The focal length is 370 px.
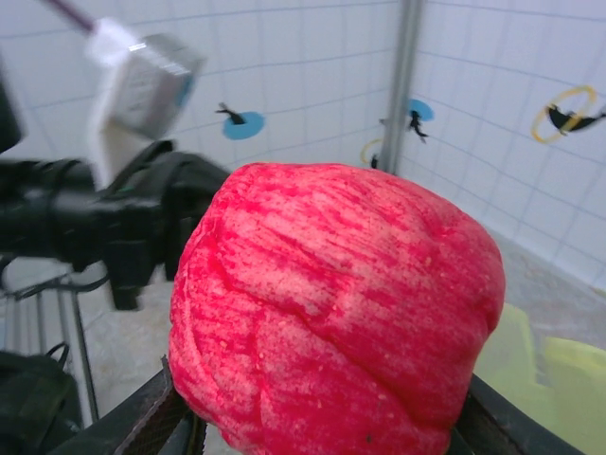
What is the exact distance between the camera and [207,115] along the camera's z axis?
63.0 centimetres

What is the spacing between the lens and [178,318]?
0.074 meters

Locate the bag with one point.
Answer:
(579, 396)

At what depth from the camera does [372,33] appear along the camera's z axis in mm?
728

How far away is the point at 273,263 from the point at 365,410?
29 millimetres

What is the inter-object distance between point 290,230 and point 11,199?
19.1 centimetres

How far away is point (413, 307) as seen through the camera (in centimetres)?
6.4

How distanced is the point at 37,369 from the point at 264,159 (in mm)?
508

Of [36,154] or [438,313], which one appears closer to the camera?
[438,313]

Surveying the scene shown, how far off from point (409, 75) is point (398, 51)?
56 mm

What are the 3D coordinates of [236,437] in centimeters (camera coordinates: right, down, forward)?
(-1.2, 3.7, 6.5)

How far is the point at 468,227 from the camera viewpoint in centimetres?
7.7

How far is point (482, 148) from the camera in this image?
2.367 feet

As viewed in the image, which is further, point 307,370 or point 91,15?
point 91,15

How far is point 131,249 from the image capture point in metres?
0.173

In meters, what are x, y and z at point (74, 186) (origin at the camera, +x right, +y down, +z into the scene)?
(-0.120, -0.022, 0.190)

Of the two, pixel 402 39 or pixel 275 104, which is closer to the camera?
pixel 275 104

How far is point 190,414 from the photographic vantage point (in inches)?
3.14
